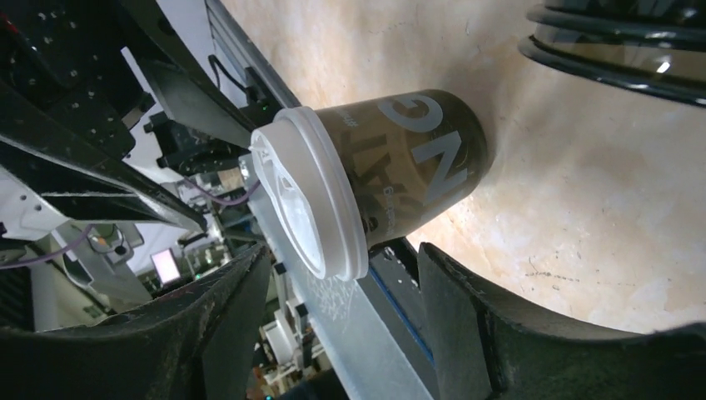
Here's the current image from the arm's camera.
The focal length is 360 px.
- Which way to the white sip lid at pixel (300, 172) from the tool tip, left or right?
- Left!
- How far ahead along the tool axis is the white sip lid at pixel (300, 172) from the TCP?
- The white sip lid at pixel (300, 172) is 1.8 cm ahead.
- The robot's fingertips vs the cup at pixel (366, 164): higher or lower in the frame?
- In the frame, the robot's fingertips appear lower than the cup at pixel (366, 164).
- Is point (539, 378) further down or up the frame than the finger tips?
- In the frame, point (539, 378) appears further down.
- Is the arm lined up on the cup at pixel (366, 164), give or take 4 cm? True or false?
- True.
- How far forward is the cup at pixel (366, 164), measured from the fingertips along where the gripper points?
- Still 2.7 cm.
